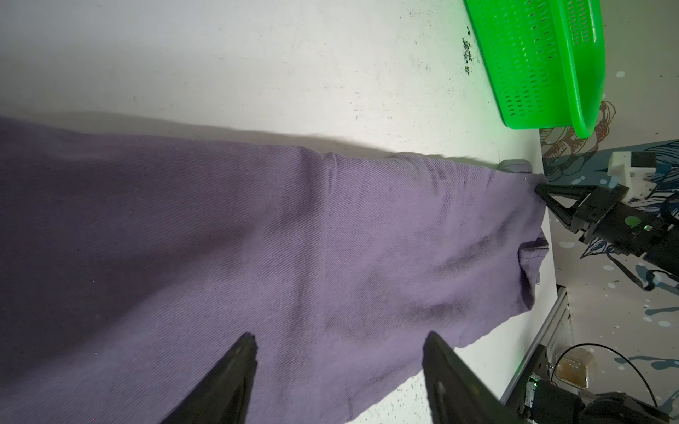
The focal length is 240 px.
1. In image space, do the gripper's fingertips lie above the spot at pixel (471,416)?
Yes.
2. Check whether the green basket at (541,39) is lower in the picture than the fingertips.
No.
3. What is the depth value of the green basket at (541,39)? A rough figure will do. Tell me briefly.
Around 296 millimeters.
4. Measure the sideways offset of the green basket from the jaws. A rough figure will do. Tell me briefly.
It comes to 253 millimeters to the right.
